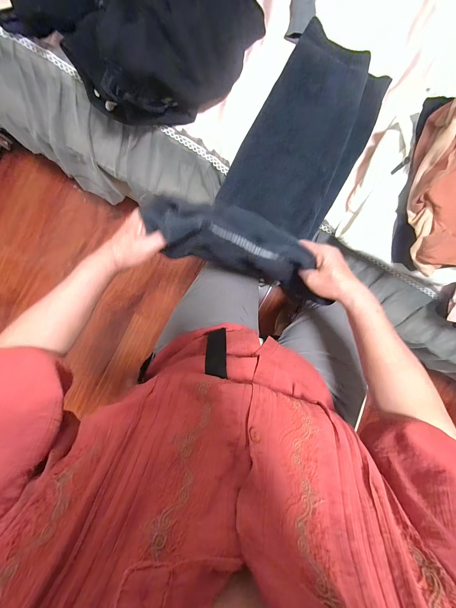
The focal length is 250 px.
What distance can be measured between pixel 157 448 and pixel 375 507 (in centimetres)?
18.5

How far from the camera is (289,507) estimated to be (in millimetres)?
200

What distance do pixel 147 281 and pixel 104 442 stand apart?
841mm

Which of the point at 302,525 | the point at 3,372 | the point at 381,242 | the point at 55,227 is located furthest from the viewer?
the point at 55,227

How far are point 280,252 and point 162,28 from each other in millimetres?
452

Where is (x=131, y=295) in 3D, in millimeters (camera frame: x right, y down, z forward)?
(-394, -33, 996)

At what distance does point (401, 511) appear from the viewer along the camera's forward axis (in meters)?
0.220

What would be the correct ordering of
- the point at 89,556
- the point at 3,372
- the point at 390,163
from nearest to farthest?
the point at 89,556 < the point at 3,372 < the point at 390,163

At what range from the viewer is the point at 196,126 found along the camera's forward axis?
52.6cm

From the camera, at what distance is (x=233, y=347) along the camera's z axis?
1.306 feet

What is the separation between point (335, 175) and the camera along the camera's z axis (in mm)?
511

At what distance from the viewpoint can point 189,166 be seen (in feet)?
1.885

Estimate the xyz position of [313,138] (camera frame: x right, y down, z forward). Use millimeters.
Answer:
(175, -341, 504)

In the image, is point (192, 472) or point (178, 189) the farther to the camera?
point (178, 189)

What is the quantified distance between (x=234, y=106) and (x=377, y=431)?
638mm

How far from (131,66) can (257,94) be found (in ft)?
0.799

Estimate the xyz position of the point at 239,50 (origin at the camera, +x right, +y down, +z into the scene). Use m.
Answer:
(0.022, -0.494, 0.478)

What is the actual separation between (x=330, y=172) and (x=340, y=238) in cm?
13.6

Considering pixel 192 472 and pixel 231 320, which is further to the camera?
pixel 231 320

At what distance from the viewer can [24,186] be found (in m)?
0.962

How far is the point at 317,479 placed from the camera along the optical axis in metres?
0.218

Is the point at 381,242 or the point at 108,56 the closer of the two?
the point at 108,56

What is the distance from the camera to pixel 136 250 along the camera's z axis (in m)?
0.333
